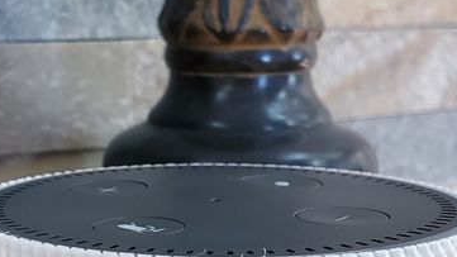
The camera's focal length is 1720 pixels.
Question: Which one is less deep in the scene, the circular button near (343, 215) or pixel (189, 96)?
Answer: the circular button near (343, 215)

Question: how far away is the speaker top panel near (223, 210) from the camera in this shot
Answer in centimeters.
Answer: about 29.9 cm

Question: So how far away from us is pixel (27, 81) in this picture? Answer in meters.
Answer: about 0.443 m

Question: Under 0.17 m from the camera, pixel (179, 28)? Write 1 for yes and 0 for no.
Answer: 0

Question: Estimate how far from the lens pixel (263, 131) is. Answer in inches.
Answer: about 15.8 in

